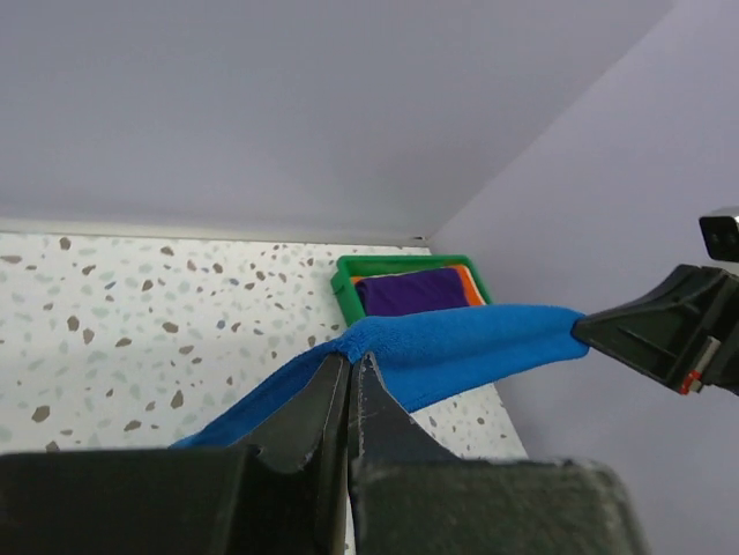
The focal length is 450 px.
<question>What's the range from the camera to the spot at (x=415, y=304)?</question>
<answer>86.9 cm.</answer>
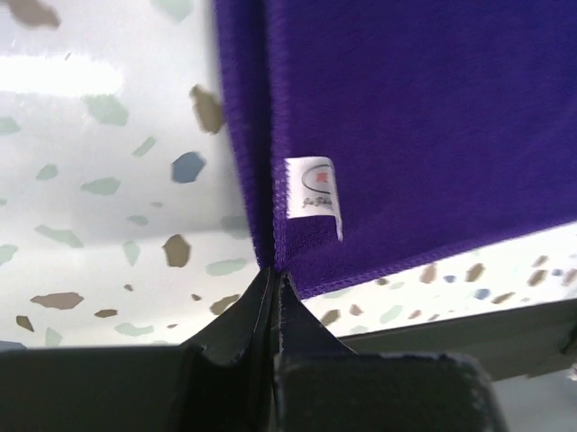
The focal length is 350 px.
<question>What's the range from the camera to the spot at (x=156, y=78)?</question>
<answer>12.5 cm.</answer>
